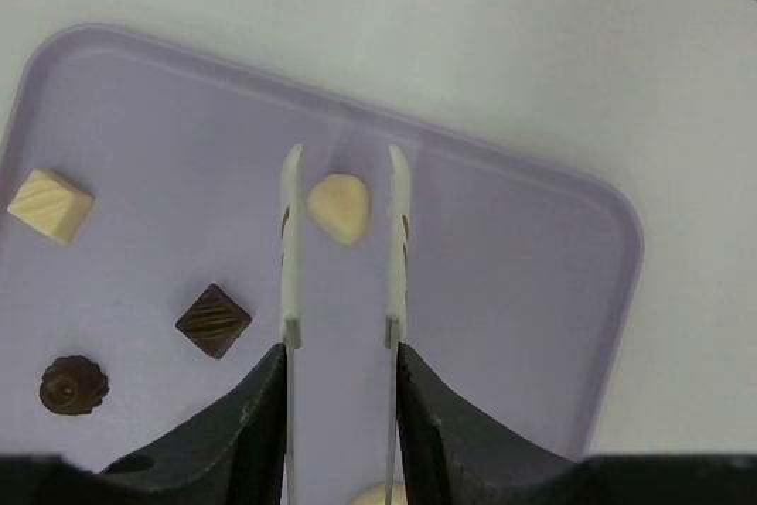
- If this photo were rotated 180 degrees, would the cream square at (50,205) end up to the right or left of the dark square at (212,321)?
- Right
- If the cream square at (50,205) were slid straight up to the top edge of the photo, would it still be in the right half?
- No
